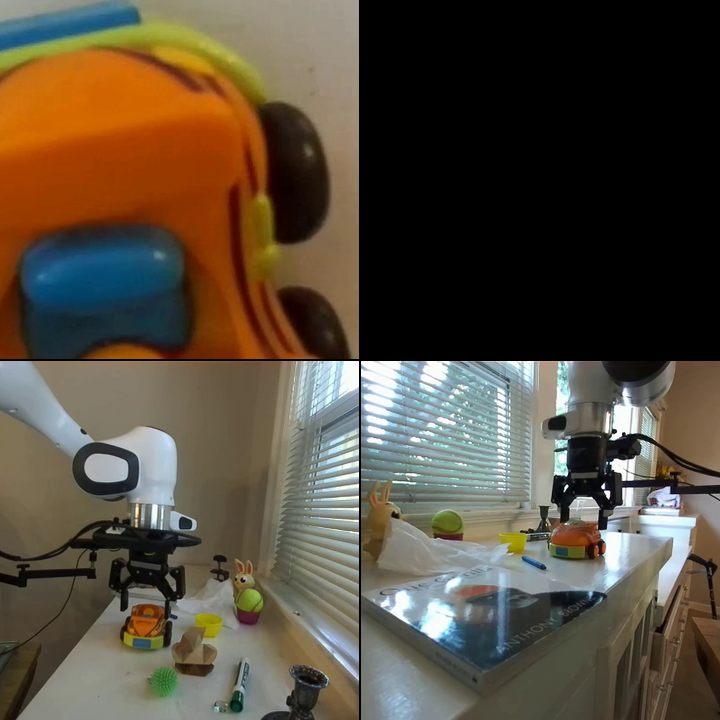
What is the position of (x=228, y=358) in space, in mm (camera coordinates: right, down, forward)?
(8, 30, 157)

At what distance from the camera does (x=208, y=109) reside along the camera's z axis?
0.147 meters

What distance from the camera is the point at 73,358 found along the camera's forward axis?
5.92 inches

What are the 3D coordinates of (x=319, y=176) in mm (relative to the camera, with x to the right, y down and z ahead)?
(25, 0, 181)

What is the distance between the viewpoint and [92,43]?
16.1 centimetres

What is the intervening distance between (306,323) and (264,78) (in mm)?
52

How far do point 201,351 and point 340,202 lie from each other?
0.222 ft

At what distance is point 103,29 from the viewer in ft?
0.542

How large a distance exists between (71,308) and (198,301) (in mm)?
22

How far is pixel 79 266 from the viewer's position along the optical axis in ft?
0.472

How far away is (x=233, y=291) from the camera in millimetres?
156

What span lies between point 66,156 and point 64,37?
0.098 feet

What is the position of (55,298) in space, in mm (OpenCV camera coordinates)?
(-20, 19, 144)

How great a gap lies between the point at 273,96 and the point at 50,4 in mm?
51

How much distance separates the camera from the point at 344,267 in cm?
21.8

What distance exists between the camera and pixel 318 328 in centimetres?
18.7

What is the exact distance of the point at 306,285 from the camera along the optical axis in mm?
217
